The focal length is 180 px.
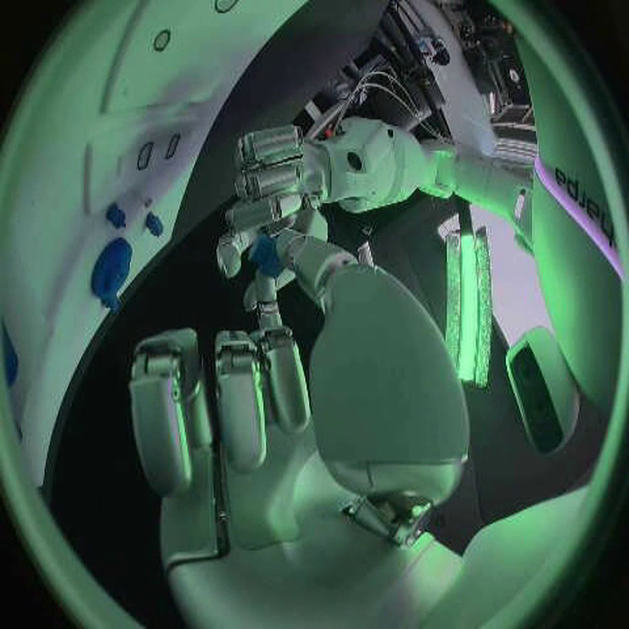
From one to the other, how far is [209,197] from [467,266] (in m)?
0.678

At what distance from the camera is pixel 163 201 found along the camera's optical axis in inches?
6.45

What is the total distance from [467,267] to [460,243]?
0.066 m

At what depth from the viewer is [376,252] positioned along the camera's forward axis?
2.315m

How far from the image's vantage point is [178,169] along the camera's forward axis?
0.504 ft

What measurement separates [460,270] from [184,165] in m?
0.627

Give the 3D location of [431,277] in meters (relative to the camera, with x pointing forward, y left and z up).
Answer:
(1.536, -1.237, 0.304)

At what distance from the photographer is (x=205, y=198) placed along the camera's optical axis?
0.307 metres

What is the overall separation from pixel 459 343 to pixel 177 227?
2.259 ft

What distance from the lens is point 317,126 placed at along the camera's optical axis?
3.619 feet

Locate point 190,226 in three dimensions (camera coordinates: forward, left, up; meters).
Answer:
(0.325, 0.274, 0.161)

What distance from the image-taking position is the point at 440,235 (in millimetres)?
1603

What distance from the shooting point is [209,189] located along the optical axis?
0.961ft

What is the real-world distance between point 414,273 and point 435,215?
75.3cm

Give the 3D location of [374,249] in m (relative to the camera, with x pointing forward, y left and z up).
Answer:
(2.380, -0.915, 0.748)

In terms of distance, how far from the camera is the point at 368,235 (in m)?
2.579

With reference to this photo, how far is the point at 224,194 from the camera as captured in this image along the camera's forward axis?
0.421 metres
